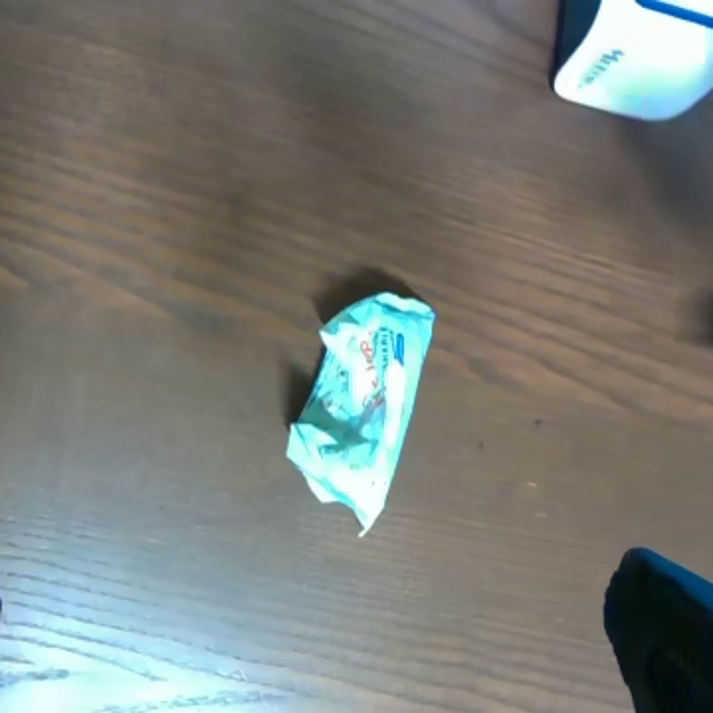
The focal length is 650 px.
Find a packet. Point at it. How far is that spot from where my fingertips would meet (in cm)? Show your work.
Where the fingertips would meet: pixel (292, 585), depth ≈ 9.5 cm
Packet: pixel (361, 403), depth ≈ 32.5 cm
Forward = object depth − fingertip depth = 32.5 − 9.5 = 23.0 cm
Right of the fingertips ≈ 3.3 cm
Down from the fingertips ≈ -1.1 cm
Straight-line distance = √(forward² + right² + down²) = √(23.0² + 3.3² + (-1.1)²) = 23.3 cm
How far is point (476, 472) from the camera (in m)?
0.36
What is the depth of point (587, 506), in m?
0.38
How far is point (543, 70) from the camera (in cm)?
40.5
